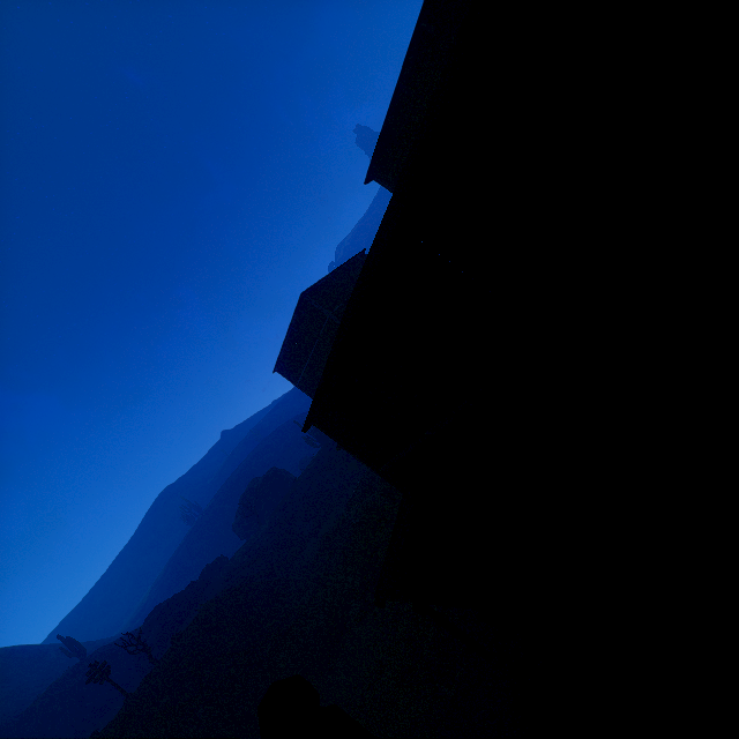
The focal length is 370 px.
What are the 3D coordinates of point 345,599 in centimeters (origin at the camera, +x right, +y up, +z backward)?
(-117, -1134, -1819)

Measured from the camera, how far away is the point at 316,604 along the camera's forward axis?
20438mm

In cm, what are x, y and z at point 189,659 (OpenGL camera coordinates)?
(-1074, -1738, -2211)

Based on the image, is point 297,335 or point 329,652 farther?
point 297,335

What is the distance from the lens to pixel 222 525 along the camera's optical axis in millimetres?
70000

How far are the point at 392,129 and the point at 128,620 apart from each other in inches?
3947

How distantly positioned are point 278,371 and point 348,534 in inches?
504

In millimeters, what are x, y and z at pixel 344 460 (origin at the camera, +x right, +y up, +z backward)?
(-2967, -10832, -44156)

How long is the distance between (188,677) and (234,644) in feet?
8.77

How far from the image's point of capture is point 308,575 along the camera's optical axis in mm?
26797

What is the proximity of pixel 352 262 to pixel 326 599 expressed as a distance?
70.7 feet

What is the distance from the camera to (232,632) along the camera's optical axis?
23.5m

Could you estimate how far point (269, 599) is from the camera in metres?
26.4

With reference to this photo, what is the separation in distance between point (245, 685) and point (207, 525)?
60.1 m

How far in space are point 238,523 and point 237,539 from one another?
15727mm

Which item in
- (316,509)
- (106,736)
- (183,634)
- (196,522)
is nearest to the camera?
(106,736)

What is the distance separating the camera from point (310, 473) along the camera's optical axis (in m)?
44.9

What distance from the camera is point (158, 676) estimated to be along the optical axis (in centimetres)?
2214

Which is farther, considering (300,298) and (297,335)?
(297,335)

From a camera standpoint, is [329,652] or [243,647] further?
[243,647]

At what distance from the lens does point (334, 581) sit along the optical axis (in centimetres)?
2019

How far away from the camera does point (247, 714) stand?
1738 centimetres

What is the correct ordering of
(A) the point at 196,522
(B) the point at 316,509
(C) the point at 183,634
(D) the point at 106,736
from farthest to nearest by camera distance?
(A) the point at 196,522, (B) the point at 316,509, (C) the point at 183,634, (D) the point at 106,736
